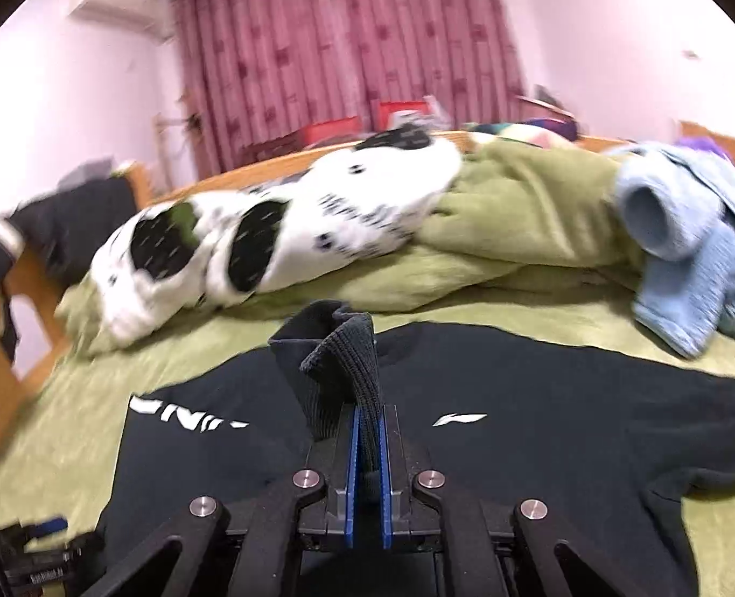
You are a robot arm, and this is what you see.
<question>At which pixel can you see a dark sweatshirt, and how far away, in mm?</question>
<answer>(524, 448), 254 millimeters</answer>
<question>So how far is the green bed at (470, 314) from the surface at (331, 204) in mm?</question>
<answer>259</answer>
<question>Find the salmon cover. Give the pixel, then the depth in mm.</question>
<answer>No salmon cover in view</answer>
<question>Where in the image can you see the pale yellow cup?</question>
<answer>Not in this picture</answer>
